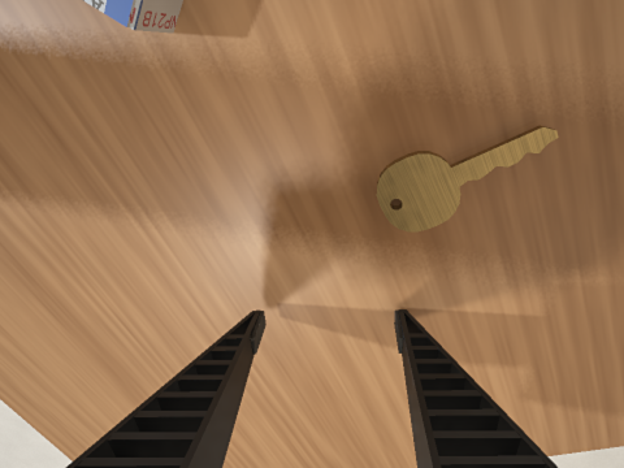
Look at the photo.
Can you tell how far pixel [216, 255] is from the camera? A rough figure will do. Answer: 14 centimetres from the camera.
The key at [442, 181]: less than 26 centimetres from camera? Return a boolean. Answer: True
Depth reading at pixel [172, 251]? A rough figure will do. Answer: I'd say 14 centimetres.
